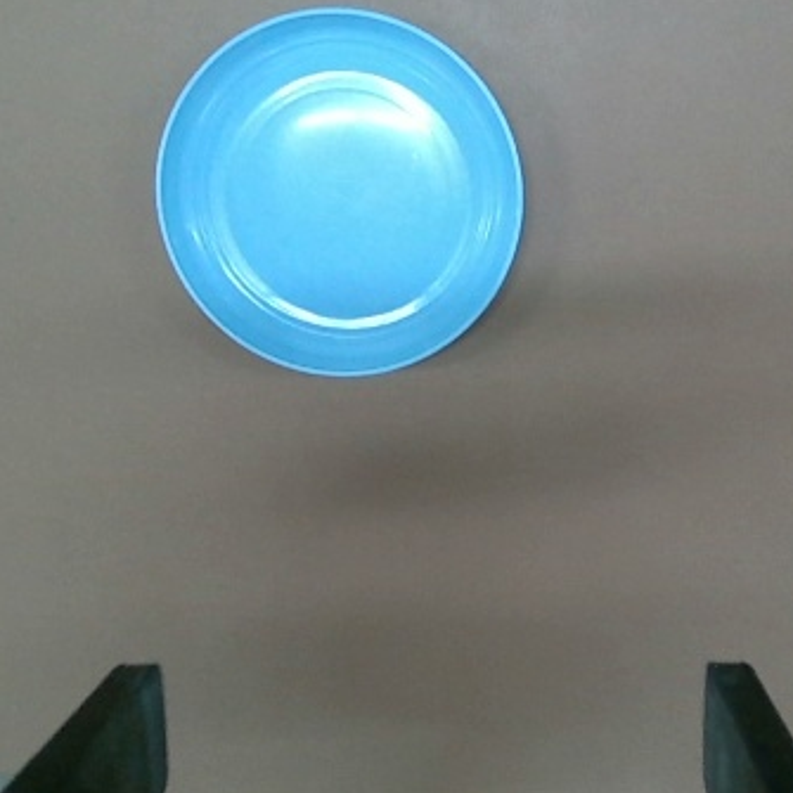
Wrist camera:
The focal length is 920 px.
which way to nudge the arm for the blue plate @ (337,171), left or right left
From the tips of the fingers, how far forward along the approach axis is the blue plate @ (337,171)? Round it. 36 cm
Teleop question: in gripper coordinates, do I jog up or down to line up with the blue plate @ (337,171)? up
